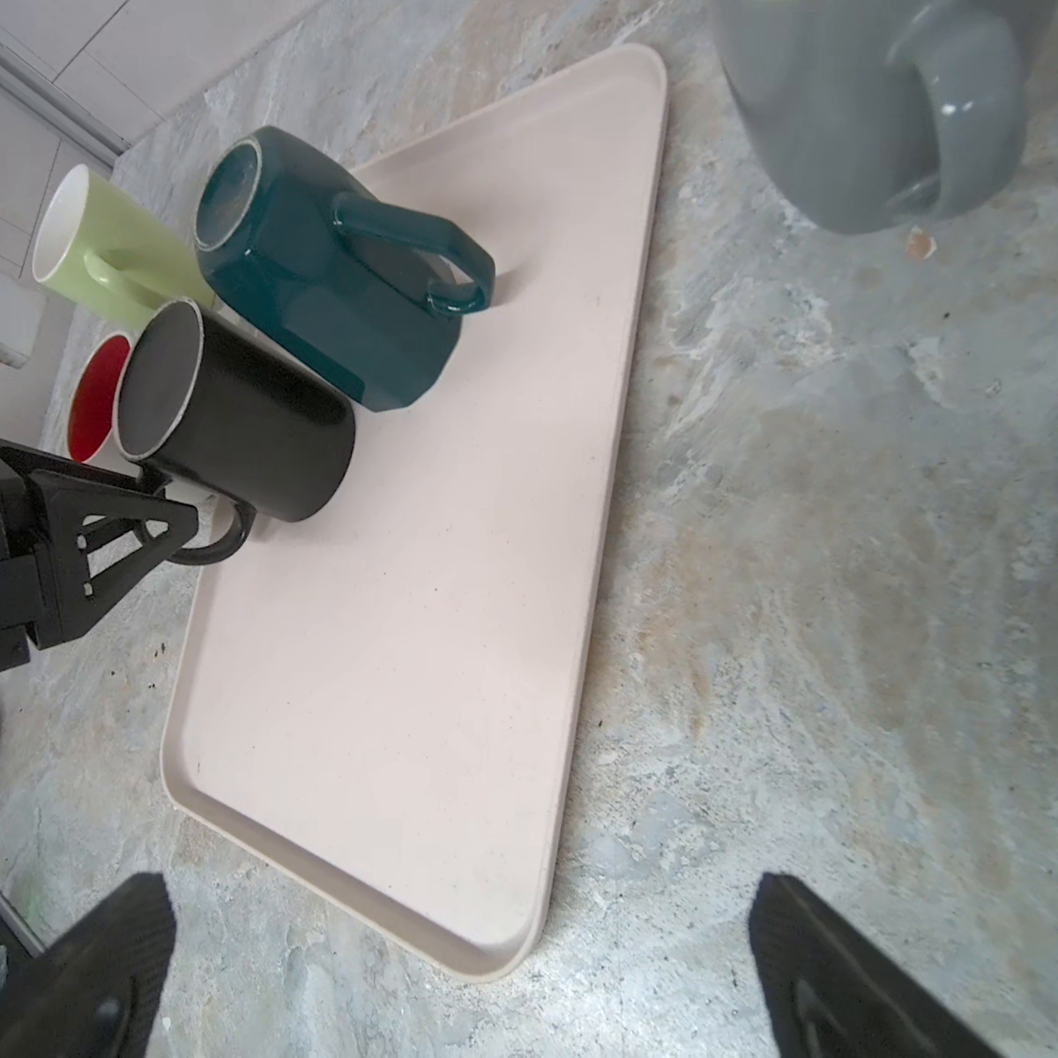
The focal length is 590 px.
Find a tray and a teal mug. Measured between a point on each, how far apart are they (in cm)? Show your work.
Tray: pixel (420, 641), depth ≈ 29.0 cm
Teal mug: pixel (338, 301), depth ≈ 26.8 cm
Difference across the image ≈ 15.0 cm
Depth difference = 29.0 − 26.8 = 2.2 cm
Total distance = √(difference across the image² + depth difference²) = √(15.0² + 2.2²) = 15.2 cm
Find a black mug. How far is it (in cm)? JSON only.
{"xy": [263, 449], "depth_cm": 31.1}
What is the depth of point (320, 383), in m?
0.333
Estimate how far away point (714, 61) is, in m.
0.263
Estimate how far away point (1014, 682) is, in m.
0.166
